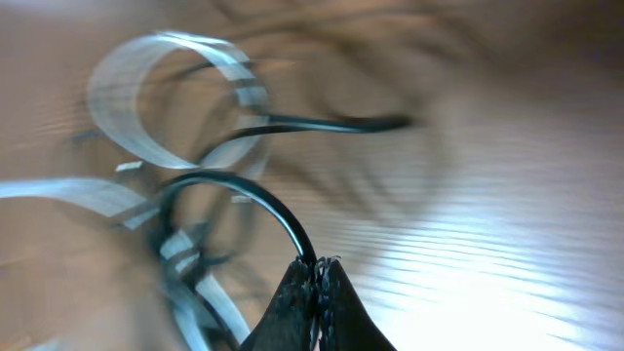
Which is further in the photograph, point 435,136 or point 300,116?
point 300,116

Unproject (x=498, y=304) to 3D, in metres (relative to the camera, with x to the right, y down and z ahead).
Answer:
(0.100, 0.069, 0.165)

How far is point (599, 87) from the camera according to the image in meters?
0.13

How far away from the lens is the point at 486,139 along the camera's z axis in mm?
158

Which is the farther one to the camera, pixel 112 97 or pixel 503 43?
pixel 112 97

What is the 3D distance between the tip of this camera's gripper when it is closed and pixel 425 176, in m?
0.11

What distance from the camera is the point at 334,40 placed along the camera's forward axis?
0.20 metres

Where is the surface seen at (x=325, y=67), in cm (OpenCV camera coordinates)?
(1.0, -6.8, 20.3)

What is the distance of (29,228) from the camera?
64.5cm

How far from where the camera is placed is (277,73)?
226 mm

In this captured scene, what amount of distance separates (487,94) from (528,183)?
0.05 meters

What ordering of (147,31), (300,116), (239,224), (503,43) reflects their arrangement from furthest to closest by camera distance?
1. (147,31)
2. (239,224)
3. (300,116)
4. (503,43)

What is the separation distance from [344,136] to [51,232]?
630mm

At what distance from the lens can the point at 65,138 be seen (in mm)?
467

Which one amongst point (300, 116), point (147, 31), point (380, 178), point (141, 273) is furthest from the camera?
point (141, 273)

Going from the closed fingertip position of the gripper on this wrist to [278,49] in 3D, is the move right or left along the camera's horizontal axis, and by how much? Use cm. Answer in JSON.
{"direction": "left", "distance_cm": 2.1}

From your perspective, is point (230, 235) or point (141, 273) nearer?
point (230, 235)

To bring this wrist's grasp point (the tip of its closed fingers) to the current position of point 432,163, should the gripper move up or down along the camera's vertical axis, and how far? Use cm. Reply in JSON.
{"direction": "up", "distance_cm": 4.1}

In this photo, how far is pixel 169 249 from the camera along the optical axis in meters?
0.35

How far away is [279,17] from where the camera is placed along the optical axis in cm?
21.7

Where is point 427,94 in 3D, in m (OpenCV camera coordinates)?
(0.064, -0.043, 0.170)

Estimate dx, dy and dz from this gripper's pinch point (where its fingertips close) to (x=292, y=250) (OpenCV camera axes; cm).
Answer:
(-1.2, 2.3, 14.8)

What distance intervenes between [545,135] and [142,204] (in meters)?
0.38

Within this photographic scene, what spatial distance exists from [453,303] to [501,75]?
125 mm

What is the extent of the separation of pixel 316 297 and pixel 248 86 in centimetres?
19.9

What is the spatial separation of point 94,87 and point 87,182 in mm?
140

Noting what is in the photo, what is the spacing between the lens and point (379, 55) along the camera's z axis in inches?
7.16
